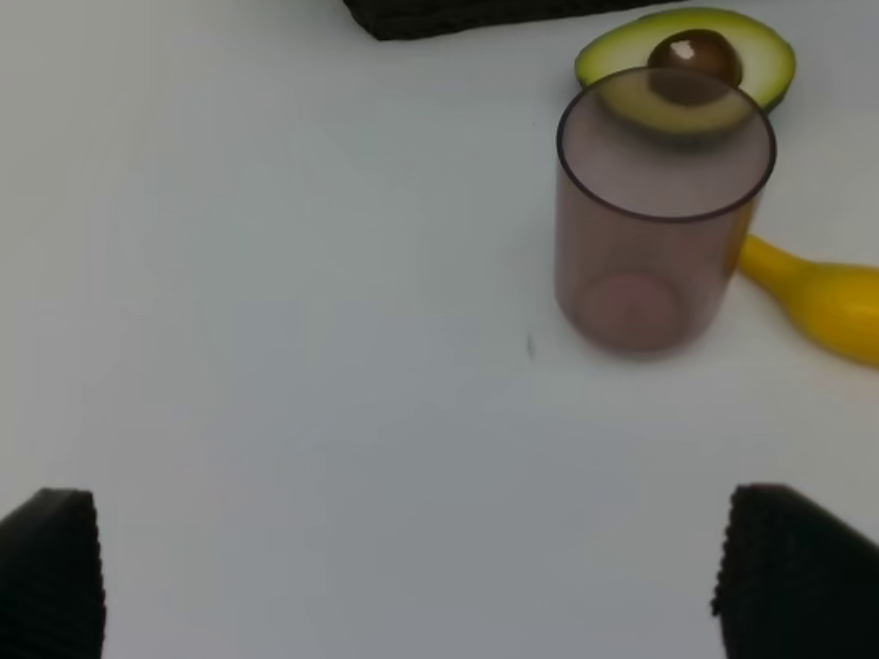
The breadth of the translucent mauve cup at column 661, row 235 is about 0.062 meters.
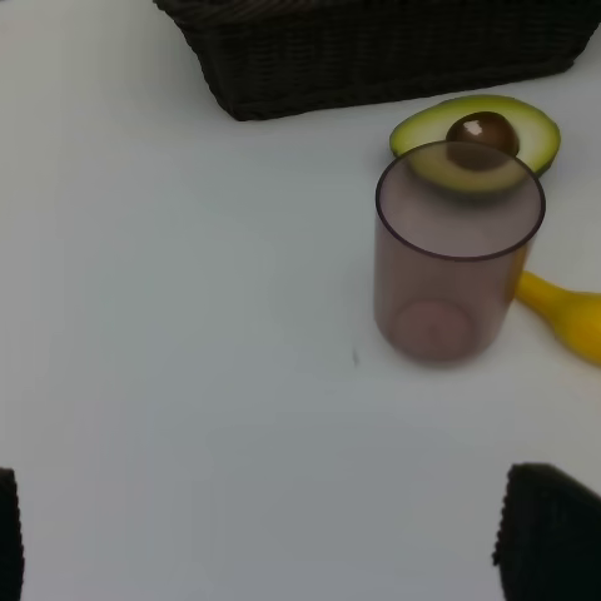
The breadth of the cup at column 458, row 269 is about 0.065 meters.
